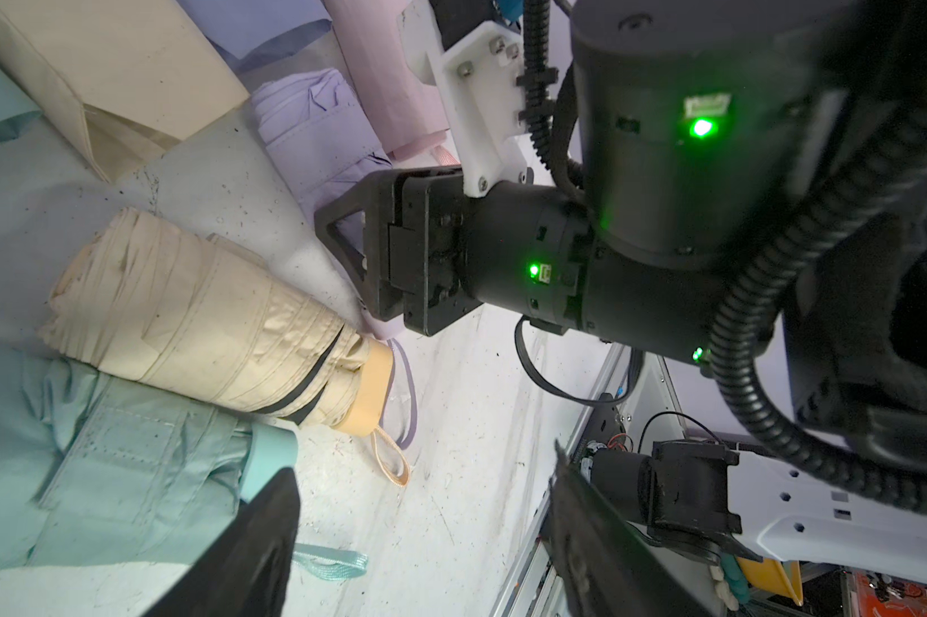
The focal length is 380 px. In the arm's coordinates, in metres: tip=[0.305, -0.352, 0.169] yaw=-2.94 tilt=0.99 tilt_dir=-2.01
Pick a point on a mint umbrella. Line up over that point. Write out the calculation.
Mint umbrella: at (107, 457)
Spot straight below the gripper: (269, 441)
Offset right in the image ≈ -0.059 m
Offset up in the image ≈ 0.002 m
Image right, in the arm's axes = (cos(yaw), sin(yaw)) = (cos(-2.94), sin(-2.94)) = (-0.980, -0.200)
Image up, in the arm's axes = (-sin(yaw), cos(yaw)) = (0.200, -0.980)
Move = offset right × image right + offset up × image up = -0.059 × (-0.980, -0.200) + 0.002 × (0.200, -0.980) = (0.058, 0.010) m
Target = tip + move = (0.305, -0.352) + (0.058, 0.010) = (0.363, -0.342) m
Distance to move = √(0.058² + 0.010²) = 0.059 m
Lined up to begin with (within 0.02 m)? 0.059 ≥ 0.02, so no
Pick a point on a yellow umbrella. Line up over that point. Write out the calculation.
Yellow umbrella: at (206, 316)
Spot straight below the gripper: (269, 441)
Offset right in the image ≈ -0.035 m
Offset up in the image ≈ 0.050 m
Image right, in the arm's axes = (cos(yaw), sin(yaw)) = (cos(-2.94), sin(-2.94)) = (-0.980, -0.200)
Image up, in the arm's axes = (-sin(yaw), cos(yaw)) = (0.200, -0.980)
Move = offset right × image right + offset up × image up = -0.035 × (-0.980, -0.200) + 0.050 × (0.200, -0.980) = (0.044, -0.042) m
Target = tip + move = (0.305, -0.352) + (0.044, -0.042) = (0.349, -0.394) m
Distance to move = √(0.044² + (-0.042)²) = 0.061 m
Lined up to begin with (within 0.02 m)? 0.061 ≥ 0.02, so no
